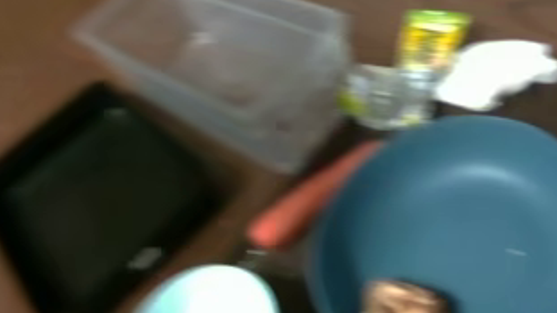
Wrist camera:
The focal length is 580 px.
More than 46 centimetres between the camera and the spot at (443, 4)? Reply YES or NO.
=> YES
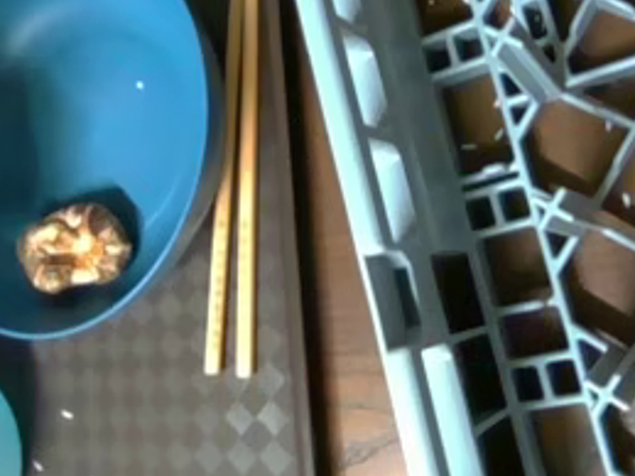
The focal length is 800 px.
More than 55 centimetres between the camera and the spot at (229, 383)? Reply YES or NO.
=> NO
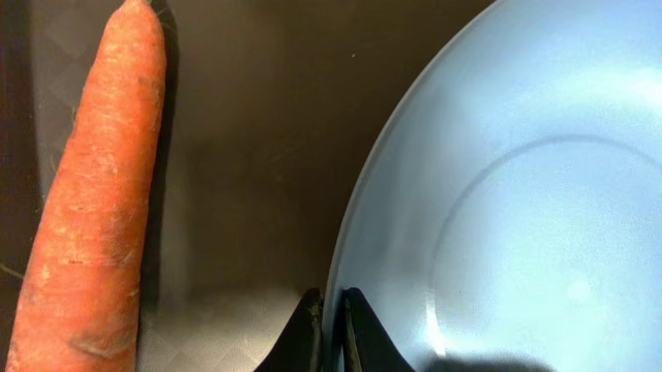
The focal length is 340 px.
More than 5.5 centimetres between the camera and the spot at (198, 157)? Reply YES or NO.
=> YES
